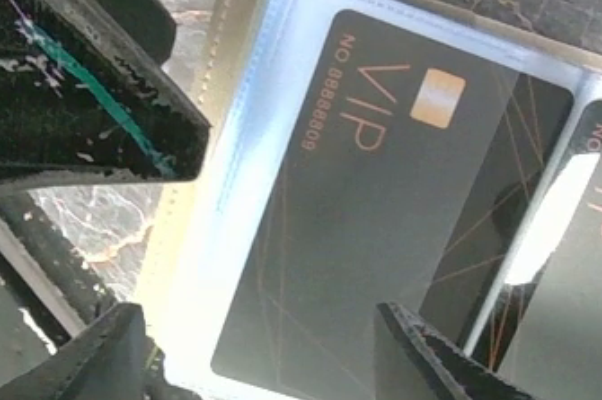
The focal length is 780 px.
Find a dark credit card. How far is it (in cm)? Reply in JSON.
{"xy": [424, 135], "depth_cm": 16.2}
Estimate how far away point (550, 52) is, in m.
0.163
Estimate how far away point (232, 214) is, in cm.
17.0
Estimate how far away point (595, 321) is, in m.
0.156
